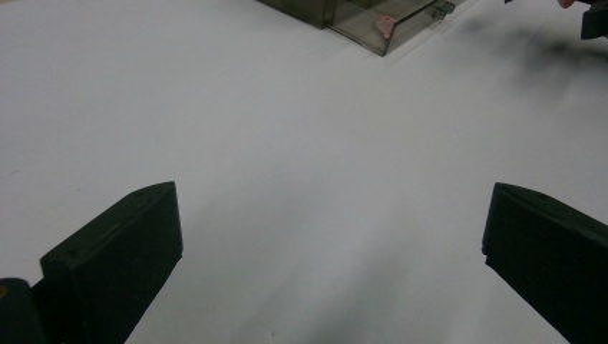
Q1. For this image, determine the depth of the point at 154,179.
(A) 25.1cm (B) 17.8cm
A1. B

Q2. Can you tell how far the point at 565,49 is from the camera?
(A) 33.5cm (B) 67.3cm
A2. A

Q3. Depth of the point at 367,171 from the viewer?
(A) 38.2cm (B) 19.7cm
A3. B

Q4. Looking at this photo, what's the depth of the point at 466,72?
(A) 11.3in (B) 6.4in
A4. A

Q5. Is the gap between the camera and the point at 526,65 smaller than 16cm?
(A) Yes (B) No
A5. B

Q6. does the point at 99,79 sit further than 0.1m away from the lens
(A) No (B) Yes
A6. B

